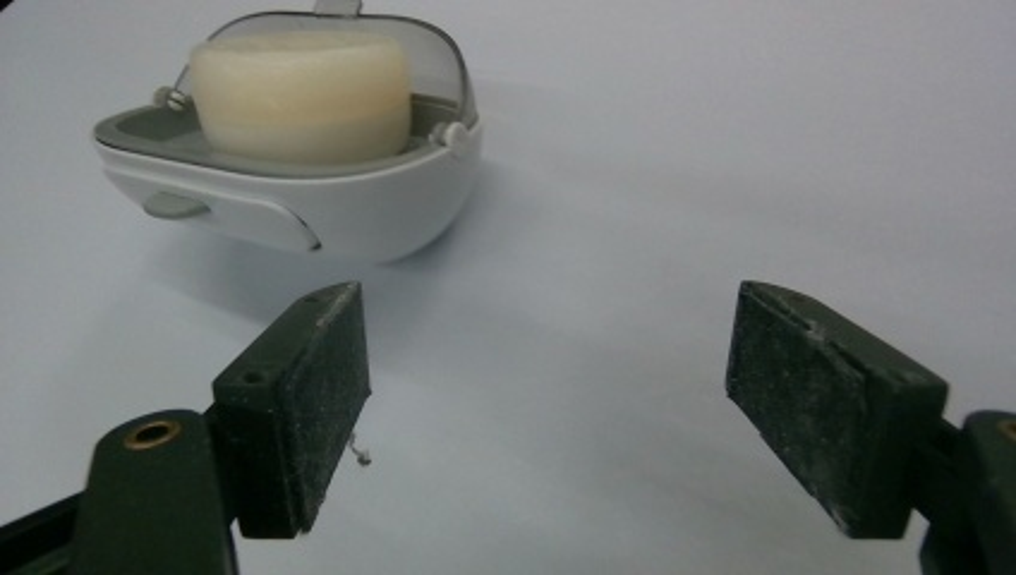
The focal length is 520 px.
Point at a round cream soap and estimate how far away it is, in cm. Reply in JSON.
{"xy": [300, 92], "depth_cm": 14.7}
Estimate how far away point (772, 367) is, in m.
0.09
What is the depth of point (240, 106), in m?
0.15
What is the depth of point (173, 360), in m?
0.19
